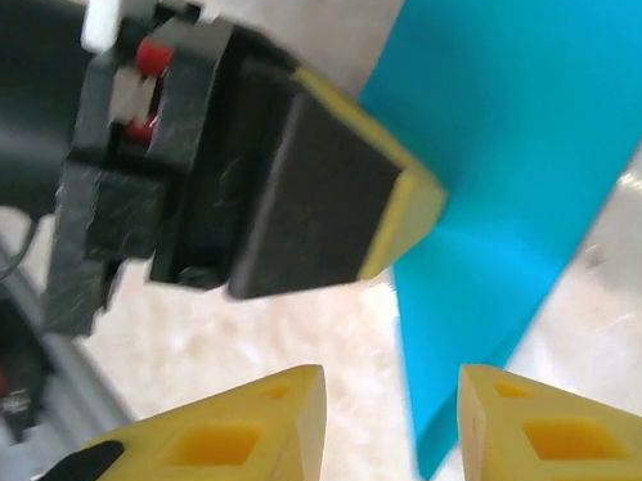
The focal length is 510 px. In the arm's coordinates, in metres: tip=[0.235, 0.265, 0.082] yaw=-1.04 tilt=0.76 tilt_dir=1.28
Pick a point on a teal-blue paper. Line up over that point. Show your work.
Teal-blue paper: at (562, 4)
Where the gripper would land: (524, 325)
Gap right in the picture ≈ 0.016 m
Gap up in the picture ≈ 0.098 m
Picture right, in the arm's axes = (cos(yaw), sin(yaw)) = (cos(-1.04), sin(-1.04)) = (0.506, -0.862)
Picture up, in the arm's axes = (-sin(yaw), cos(yaw)) = (0.862, 0.506)
Move = gap right × picture right + gap up × picture up = 0.016 × (0.506, -0.862) + 0.098 × (0.862, 0.506) = (0.093, 0.036) m
Goal = tip + move = (0.235, 0.265) + (0.093, 0.036) = (0.328, 0.301) m
Distance to move = √(0.093² + 0.036²) = 0.100 m
Lined up to begin with (within 0.02 m)? 0.100 ≥ 0.02, so no
